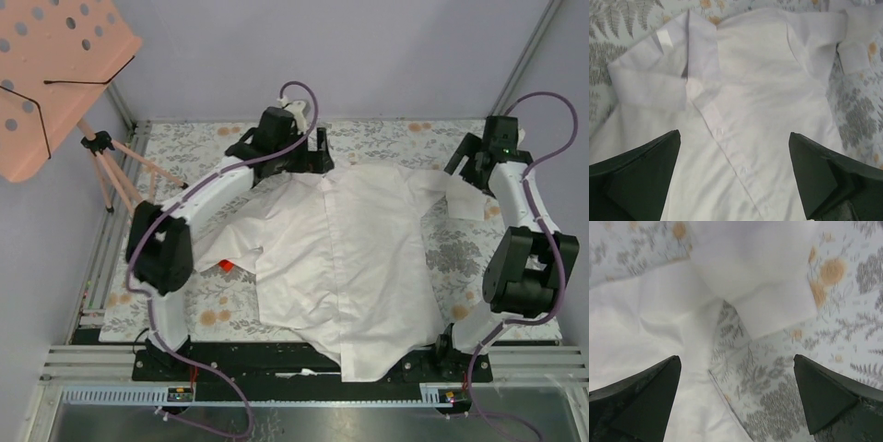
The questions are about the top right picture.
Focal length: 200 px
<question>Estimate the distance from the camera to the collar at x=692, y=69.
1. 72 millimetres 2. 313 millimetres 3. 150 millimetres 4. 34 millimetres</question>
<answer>2</answer>
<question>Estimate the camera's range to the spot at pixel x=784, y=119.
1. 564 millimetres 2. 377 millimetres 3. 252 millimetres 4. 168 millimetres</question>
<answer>2</answer>
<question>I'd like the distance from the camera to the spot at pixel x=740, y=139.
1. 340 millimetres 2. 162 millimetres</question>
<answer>1</answer>
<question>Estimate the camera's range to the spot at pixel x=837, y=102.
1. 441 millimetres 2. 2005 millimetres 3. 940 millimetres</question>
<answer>1</answer>
